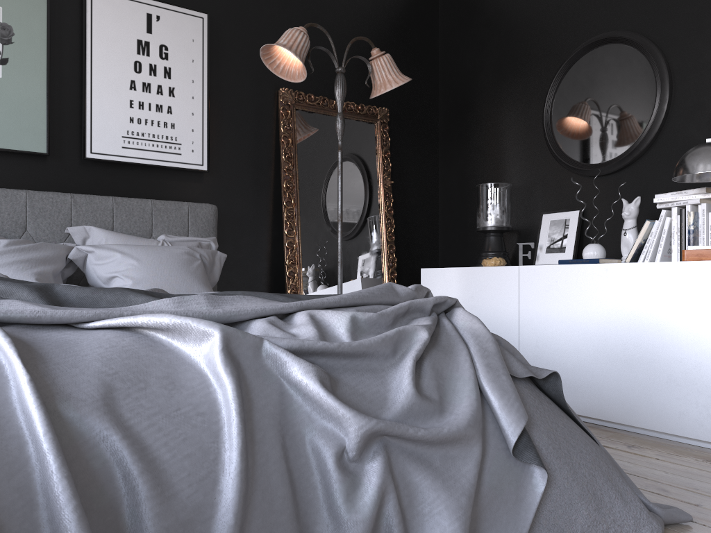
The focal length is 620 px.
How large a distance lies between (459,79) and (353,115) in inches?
40.7

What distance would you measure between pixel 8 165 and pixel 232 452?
3.01 meters

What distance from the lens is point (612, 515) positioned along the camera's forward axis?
1735 millimetres

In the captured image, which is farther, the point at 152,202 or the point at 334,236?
the point at 334,236

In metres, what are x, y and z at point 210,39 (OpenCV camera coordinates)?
(-0.99, -1.63, 4.20)

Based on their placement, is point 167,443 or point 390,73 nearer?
point 167,443

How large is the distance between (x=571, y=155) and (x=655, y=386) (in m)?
1.79

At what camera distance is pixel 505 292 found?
3.87 m

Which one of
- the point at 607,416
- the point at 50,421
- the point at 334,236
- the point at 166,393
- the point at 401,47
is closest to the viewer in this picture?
the point at 50,421

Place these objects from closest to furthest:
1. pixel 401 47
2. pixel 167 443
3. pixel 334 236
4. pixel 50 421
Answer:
pixel 50 421 < pixel 167 443 < pixel 334 236 < pixel 401 47

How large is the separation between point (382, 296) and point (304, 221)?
8.17ft

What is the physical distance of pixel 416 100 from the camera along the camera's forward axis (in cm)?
522

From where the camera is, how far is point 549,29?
4393 mm

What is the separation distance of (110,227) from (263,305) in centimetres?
227

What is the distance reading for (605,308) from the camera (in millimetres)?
3291

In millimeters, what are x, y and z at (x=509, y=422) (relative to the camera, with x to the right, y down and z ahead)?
(408, 381, 1635)

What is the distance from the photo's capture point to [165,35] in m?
3.97

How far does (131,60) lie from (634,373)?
11.3 ft

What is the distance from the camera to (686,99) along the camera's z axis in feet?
11.8

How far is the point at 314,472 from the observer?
140 cm

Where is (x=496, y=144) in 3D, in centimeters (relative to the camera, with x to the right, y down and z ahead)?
(110, -105, 481)

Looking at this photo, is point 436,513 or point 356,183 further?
point 356,183

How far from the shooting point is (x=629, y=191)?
12.7ft
